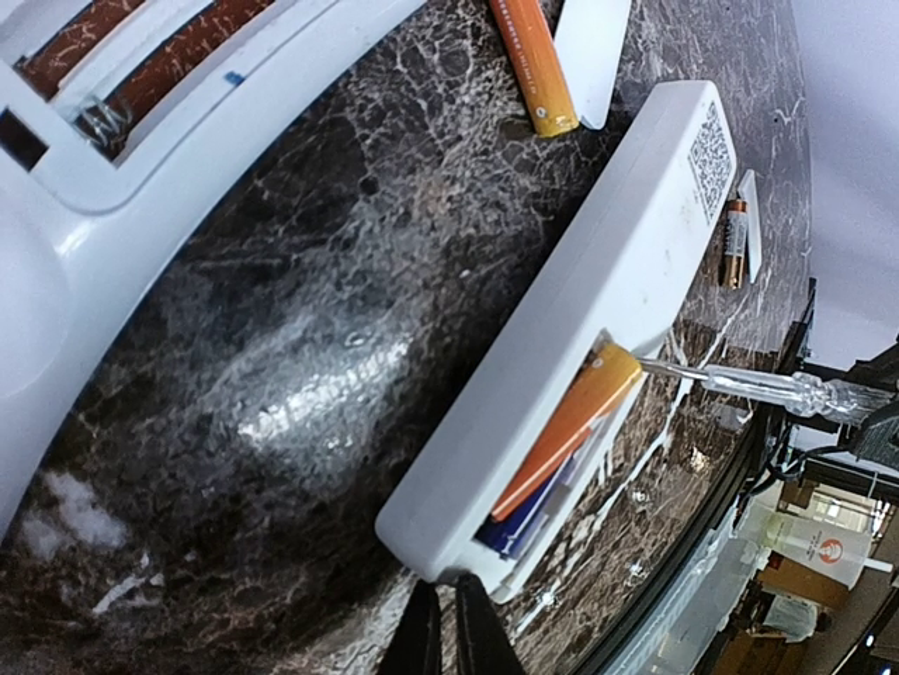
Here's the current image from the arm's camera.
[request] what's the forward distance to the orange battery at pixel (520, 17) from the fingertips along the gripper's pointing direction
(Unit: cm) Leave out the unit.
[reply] 4.1
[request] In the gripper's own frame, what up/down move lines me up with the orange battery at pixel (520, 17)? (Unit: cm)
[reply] up: 11.4
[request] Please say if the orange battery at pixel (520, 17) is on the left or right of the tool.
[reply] right
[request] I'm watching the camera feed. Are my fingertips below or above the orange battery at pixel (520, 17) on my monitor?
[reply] below
